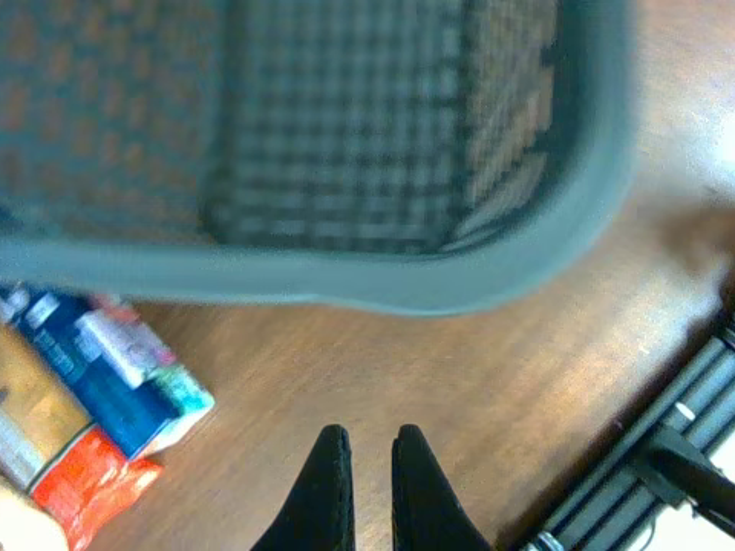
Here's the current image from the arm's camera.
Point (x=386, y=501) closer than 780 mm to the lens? Yep
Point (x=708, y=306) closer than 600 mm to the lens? Yep
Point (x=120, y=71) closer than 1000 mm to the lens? Yep
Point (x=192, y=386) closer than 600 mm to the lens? Yep
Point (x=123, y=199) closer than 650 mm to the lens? Yep
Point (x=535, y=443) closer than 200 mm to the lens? Nope
